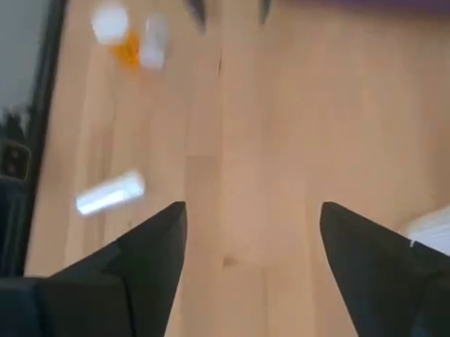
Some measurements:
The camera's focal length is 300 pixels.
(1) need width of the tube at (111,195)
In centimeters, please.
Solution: The width of the tube at (111,195) is 3.1 cm.
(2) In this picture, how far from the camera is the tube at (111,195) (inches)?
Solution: The distance between the lens and the tube at (111,195) is 13.3 in.
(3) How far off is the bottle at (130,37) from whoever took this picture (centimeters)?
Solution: Along the camera's viewing axis, the bottle at (130,37) is 36.4 cm out.
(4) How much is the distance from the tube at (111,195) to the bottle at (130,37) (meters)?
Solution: A string stretched from the tube at (111,195) to the bottle at (130,37) would measure 0.190 m.
